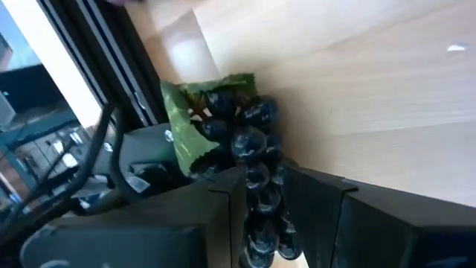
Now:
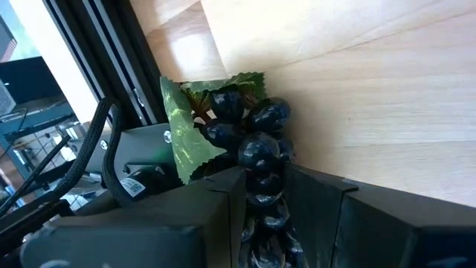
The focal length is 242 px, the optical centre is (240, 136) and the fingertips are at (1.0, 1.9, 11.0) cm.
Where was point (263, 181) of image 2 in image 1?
[252, 170]
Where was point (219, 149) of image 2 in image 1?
[213, 143]
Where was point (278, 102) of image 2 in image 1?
[267, 99]
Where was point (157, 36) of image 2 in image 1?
[154, 43]
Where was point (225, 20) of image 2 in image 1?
[216, 26]
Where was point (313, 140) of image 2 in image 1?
[299, 131]
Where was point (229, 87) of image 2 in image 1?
[222, 87]
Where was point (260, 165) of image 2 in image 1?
[250, 155]
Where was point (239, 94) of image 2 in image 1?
[231, 93]
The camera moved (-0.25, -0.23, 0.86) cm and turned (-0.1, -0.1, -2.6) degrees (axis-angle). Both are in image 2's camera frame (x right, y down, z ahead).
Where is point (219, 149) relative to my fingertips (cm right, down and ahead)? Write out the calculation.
Same point in image 1: (213, 143)
Lens distortion: small
Corrected for the turn = (213, 143) rotated by (0.1, 0.1, 2.6) degrees = (213, 141)
Disparity in y = 141 - 149 = -8 px, too small to triangulate
Depth: about 10.5 cm
Right of the camera = (x - centre x) * depth / focal length = (219 - 240) * 10.5 / 242 = -0.9 cm
Down from the camera = (y - centre y) * depth / focal length = (149 - 136) * 10.5 / 242 = 0.6 cm
Offset = (right, down, depth) - fingertips = (-0.9, 0.6, 10.5) - (1.0, 1.9, 11.0) = (-1.9, -1.3, -0.5) cm
Would closing now pinch that exact spot? maybe
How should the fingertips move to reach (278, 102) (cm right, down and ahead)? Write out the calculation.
Same point in image 1: (267, 99)
Lens distortion: small
Corrected for the turn = (267, 99) rotated by (0.1, 0.1, 2.6) degrees = (269, 100)
Disparity in x = 269 - 278 = -9 px, too small to triangulate
Depth: about 11.3 cm
Right of the camera = (x - centre x) * depth / focal length = (278 - 240) * 11.3 / 242 = 1.8 cm
Down from the camera = (y - centre y) * depth / focal length = (102 - 136) * 11.3 / 242 = -1.6 cm
Offset = (right, down, depth) - fingertips = (1.8, -1.6, 11.3) - (1.0, 1.9, 11.0) = (0.8, -3.5, 0.3) cm
Would closing now pinch that exact spot? no
